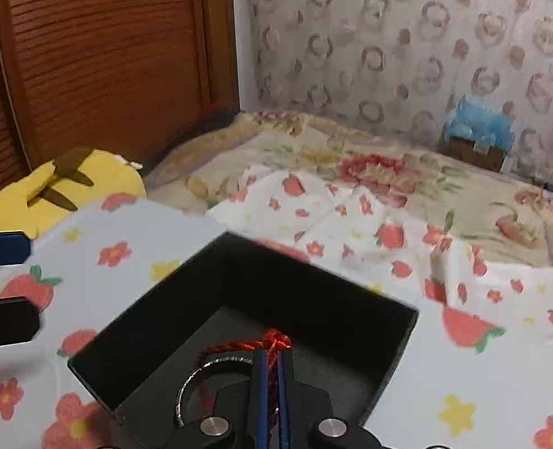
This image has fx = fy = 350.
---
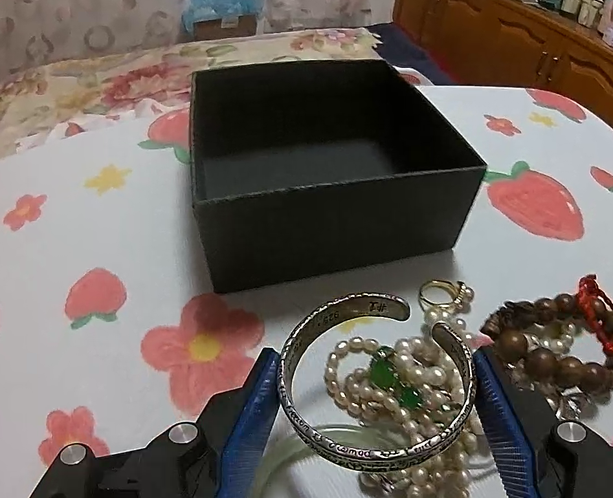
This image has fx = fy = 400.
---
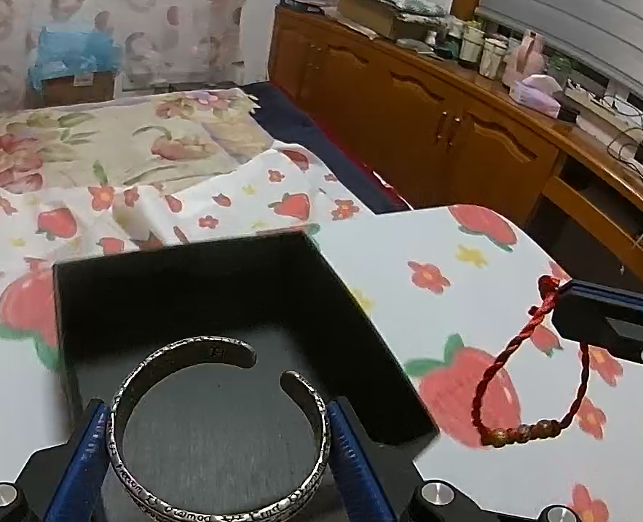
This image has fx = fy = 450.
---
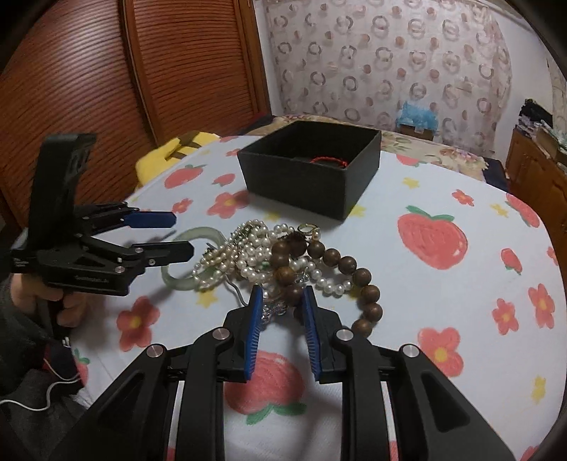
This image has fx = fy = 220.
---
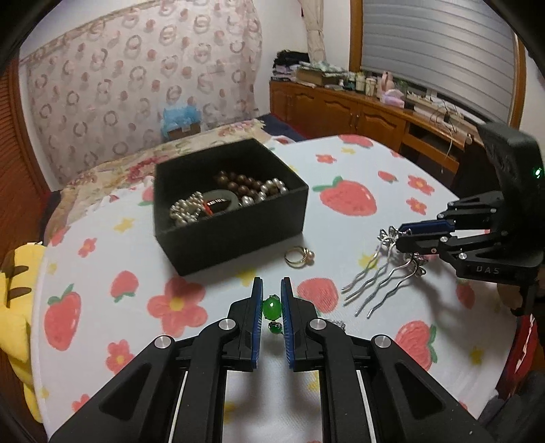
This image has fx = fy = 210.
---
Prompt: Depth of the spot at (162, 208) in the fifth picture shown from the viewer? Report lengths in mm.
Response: 185 millimeters

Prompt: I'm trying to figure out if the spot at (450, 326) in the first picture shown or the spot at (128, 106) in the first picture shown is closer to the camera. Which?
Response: The spot at (450, 326) in the first picture shown

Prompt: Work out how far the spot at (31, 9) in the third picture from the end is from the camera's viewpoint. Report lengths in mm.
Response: 1336 millimeters

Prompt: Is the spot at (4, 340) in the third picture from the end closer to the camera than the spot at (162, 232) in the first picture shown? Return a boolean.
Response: True

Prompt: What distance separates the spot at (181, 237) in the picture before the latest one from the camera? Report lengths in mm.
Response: 227 millimeters

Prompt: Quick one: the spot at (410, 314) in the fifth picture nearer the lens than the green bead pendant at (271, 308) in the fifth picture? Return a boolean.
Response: False

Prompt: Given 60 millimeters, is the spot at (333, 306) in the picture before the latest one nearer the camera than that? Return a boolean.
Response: False

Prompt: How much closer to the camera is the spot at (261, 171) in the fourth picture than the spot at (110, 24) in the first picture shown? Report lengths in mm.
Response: 555 millimeters

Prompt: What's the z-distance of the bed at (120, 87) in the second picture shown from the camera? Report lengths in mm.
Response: 972 millimeters

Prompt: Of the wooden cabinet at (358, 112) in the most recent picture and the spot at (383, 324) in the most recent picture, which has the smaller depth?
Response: The spot at (383, 324) in the most recent picture

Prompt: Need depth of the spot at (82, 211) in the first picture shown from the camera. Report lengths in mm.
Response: 372 millimeters

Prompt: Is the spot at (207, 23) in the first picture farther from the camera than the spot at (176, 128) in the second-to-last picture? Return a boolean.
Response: True

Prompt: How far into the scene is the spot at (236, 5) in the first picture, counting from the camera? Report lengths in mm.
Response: 1877 millimeters

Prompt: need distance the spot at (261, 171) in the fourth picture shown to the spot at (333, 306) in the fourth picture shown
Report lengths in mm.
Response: 155 millimeters

